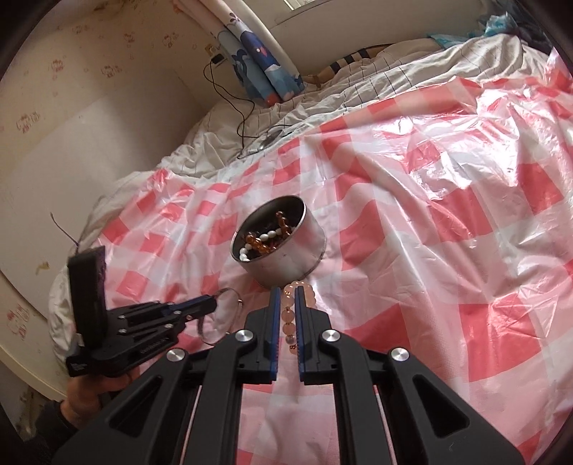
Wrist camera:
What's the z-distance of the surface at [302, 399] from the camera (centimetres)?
Close to 12.9 centimetres.
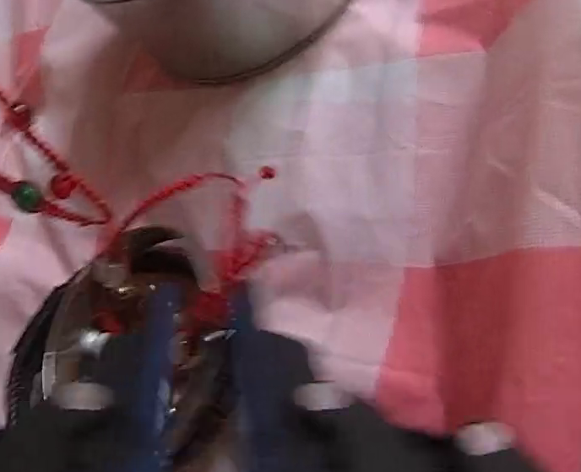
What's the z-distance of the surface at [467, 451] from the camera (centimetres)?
Close to 7.4 centimetres.
